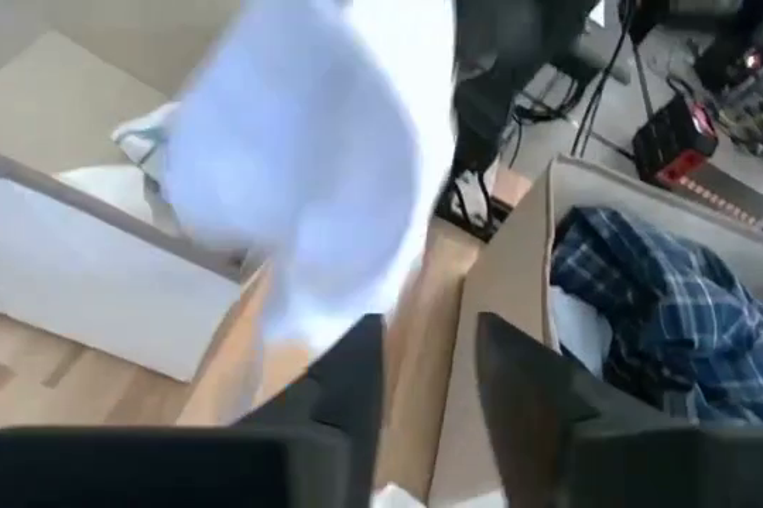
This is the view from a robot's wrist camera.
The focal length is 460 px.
<question>Teleop check: in the wrist view, should I jog up or down to line up with the garment seen at <712, 357>, and how far?
1. up by 0.132 m
2. down by 0.132 m</question>
<answer>2</answer>
<question>Does the end effector need a leftward or rightward shift to align with the garment seen at <712, 357>?
1. left
2. right</question>
<answer>2</answer>
<question>The garment seen at <712, 357>: how far in front of the fingers, along the direction the hand points?
1. 0.093 m
2. 0.388 m
3. 0.190 m
4. 0.792 m</question>
<answer>3</answer>
